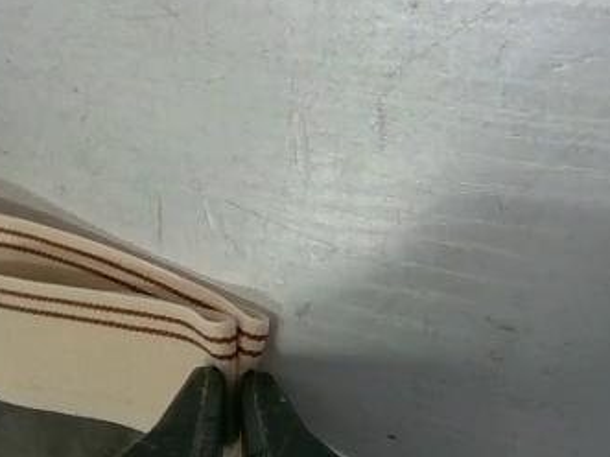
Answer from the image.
(1) Work out how far the surface at (x=336, y=216) is from the camera's viewpoint. Measure in inches. Answer in JSON.
Solution: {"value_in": 5.1}
(2) From the camera's viewpoint, is the surface at (x=465, y=199) closer in than the surface at (x=59, y=428)? Answer in JSON.
Solution: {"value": true}
(3) Which one is farther, camera-wise: the surface at (x=15, y=102) or the surface at (x=135, y=26)? Answer in JSON.
Solution: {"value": "surface at (x=15, y=102)"}
(4) What's the z-distance of the surface at (x=150, y=161) from the camera in inches? Answer in JSON.
Solution: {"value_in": 5.8}
